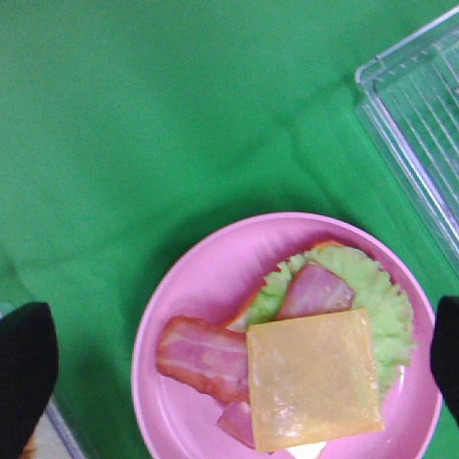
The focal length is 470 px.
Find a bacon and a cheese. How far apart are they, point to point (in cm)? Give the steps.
Bacon: pixel (202, 354), depth ≈ 31.1 cm
Cheese: pixel (313, 378), depth ≈ 31.4 cm
Offset in the image plane ≈ 7.5 cm
Depth offset = 31.4 - 31.1 = 0.3 cm
Total distance = √(offset in the image plane² + depth offset²) = √(7.5² + 0.3²) = 7.5 cm
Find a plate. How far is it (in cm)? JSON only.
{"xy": [212, 279], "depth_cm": 33.0}
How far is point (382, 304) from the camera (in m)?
0.327
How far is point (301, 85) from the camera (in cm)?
35.5
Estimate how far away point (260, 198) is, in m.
0.346
